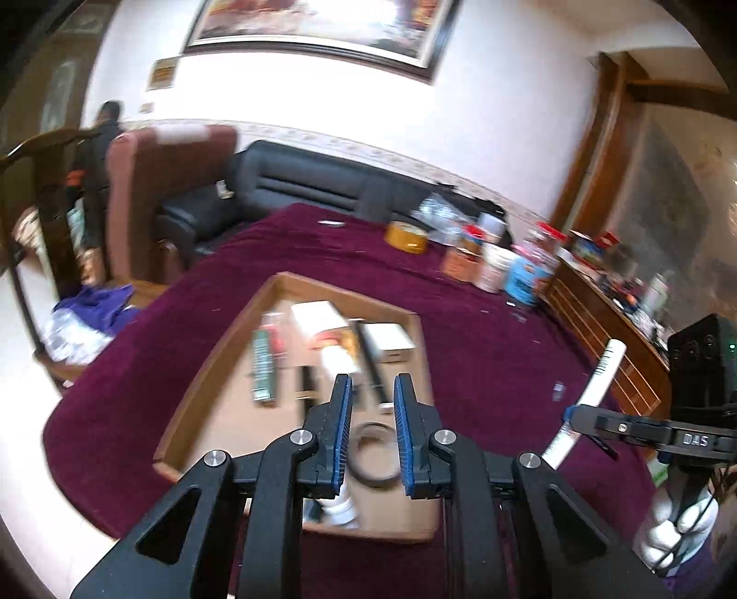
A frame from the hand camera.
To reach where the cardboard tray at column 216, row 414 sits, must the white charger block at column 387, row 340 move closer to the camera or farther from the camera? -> closer
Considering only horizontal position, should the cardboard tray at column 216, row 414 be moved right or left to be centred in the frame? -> right
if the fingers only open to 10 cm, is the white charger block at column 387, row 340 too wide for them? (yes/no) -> no
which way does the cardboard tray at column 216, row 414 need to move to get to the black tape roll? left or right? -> right
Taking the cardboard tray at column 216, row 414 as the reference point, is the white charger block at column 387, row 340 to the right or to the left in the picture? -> right
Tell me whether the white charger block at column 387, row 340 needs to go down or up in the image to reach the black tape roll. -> down
